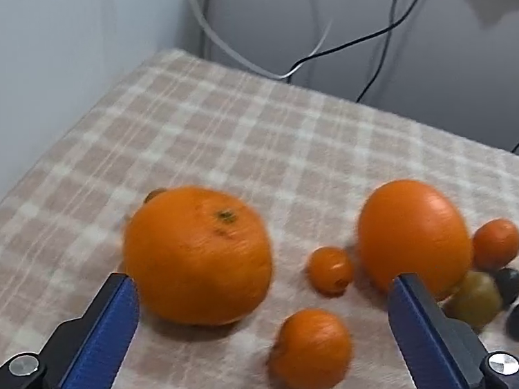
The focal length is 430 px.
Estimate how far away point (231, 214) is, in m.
0.199
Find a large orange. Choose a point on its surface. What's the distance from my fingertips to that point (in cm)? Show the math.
Where the fingertips would meet: pixel (263, 279), depth ≈ 13.1 cm
Large orange: pixel (197, 252), depth ≈ 17.7 cm
Ahead = object depth - fingertip depth = 17.7 - 13.1 = 4.6 cm
Right of the fingertips ≈ -2.8 cm
Down from the fingertips ≈ 0.1 cm
Total distance = sqrt(ahead^2 + right^2 + down^2) = sqrt(4.6^2 + (-2.8)^2 + 0.1^2) = 5.4 cm
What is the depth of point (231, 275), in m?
0.181
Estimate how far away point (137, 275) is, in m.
0.183
